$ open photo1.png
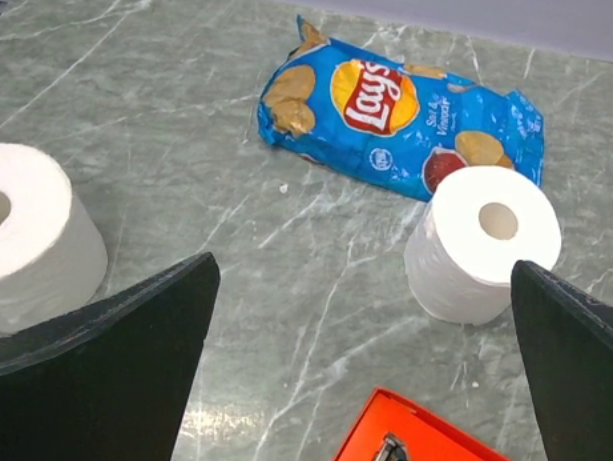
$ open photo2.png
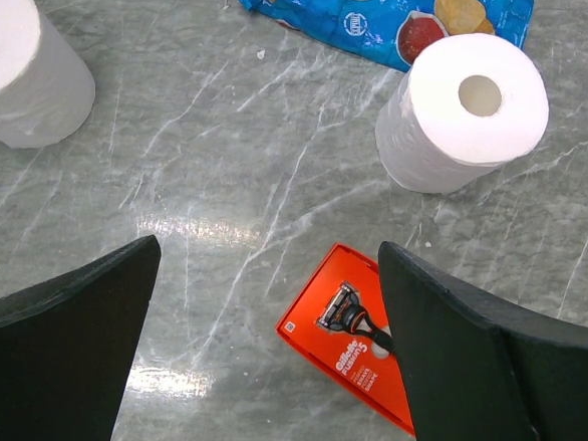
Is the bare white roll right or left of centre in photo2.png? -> left
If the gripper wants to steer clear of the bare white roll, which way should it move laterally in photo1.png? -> left
